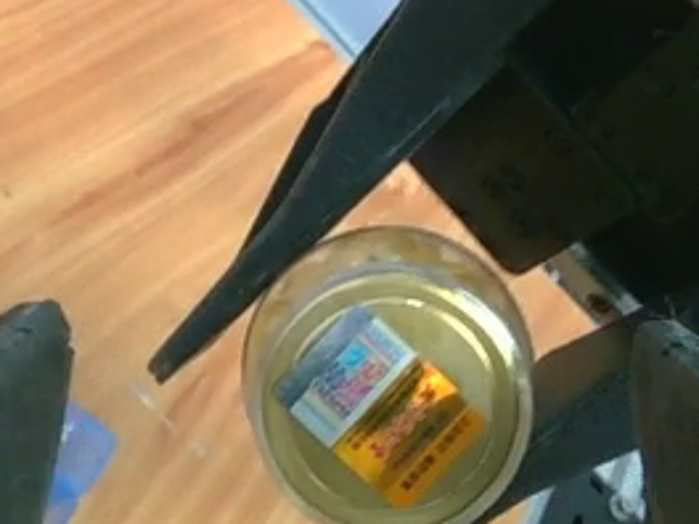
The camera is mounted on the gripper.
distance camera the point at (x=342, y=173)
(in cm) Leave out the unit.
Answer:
18.1
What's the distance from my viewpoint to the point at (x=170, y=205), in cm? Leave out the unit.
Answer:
49.1
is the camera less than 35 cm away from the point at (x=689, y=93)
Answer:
yes
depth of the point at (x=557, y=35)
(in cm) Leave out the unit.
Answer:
19.2
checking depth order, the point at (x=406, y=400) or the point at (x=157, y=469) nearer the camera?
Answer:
point at (x=406, y=400)
